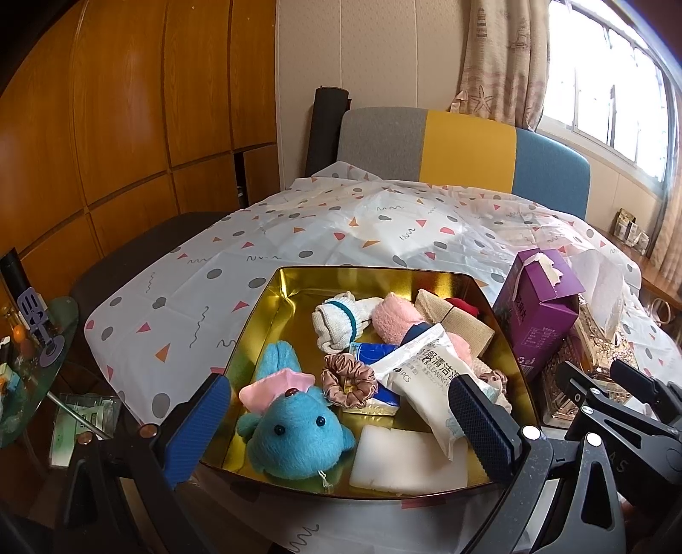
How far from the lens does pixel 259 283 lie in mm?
425

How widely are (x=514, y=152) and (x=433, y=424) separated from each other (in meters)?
1.067

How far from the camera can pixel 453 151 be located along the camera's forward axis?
2.774 feet

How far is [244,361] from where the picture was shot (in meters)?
0.254

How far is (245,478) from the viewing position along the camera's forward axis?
0.136 meters

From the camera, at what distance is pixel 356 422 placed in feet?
0.750

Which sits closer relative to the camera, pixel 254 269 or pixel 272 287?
pixel 272 287

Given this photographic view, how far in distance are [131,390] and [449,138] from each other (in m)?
1.189

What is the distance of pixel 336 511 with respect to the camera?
0.162m

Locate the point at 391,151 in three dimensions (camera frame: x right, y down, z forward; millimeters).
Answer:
(220, -604, 950)

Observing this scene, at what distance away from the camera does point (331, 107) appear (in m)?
1.021

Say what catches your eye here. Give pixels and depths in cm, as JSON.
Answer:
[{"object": "white sock", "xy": [337, 324], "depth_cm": 26.4}, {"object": "pink towel", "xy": [390, 315], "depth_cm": 28.7}, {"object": "patterned tablecloth", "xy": [299, 239], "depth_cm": 53.1}]

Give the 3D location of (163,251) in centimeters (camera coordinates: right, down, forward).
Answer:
(-45.8, -12.0, 56.5)

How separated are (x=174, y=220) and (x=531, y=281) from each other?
0.986m

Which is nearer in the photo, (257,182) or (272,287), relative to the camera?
(272,287)

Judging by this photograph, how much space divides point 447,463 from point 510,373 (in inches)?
4.55

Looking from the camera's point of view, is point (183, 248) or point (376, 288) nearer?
point (376, 288)

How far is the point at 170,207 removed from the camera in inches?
33.78
